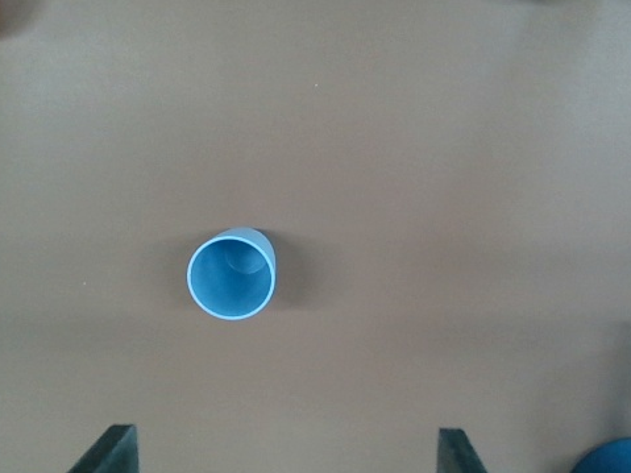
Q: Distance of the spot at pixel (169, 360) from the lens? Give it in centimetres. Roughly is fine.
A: 59
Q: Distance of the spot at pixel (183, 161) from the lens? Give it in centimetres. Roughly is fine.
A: 55
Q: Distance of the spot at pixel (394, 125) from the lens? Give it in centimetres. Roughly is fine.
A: 53
